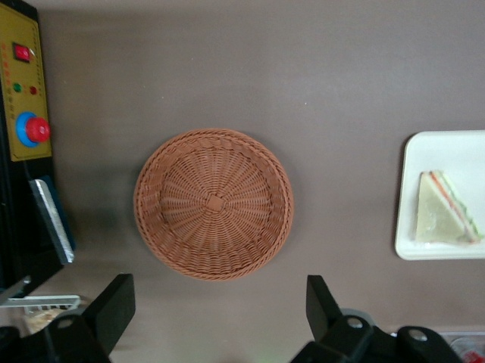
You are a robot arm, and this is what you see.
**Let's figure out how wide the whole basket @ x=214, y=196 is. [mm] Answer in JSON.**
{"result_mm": 289}

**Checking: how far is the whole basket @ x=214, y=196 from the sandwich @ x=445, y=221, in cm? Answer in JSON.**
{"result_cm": 47.5}

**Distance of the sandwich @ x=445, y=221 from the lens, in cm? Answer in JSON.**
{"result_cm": 60.1}

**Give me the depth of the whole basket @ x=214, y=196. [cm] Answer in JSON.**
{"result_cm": 57.4}

